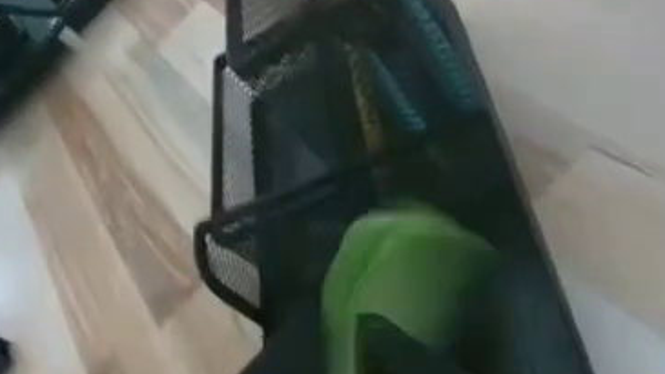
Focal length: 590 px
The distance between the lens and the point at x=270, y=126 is 27.9 centimetres.
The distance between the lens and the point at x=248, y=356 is 22.8 centimetres.
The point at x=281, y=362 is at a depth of 8.0 centimetres.
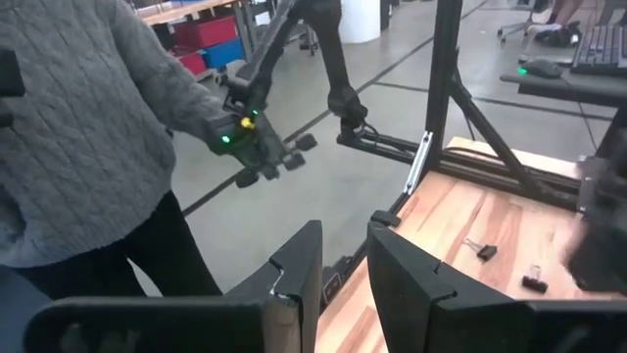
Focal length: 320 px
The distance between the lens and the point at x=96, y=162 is 52.8 centimetres.
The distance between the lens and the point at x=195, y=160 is 256.7 centimetres.
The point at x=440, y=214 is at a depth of 67.7 centimetres.
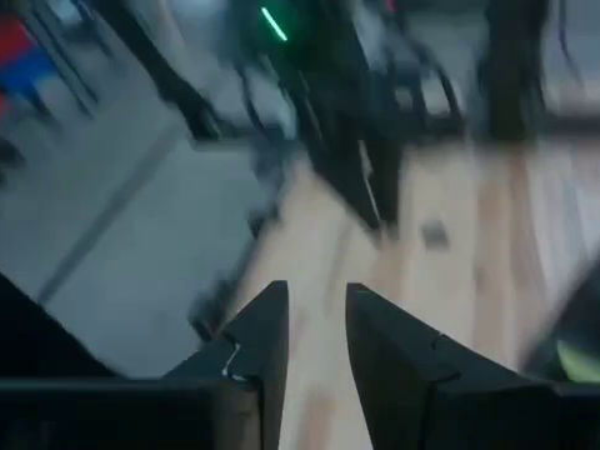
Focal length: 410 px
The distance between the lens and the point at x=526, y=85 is 62.9 centimetres.
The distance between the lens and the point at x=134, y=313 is 168.7 centimetres.
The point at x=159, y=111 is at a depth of 295.2 centimetres.
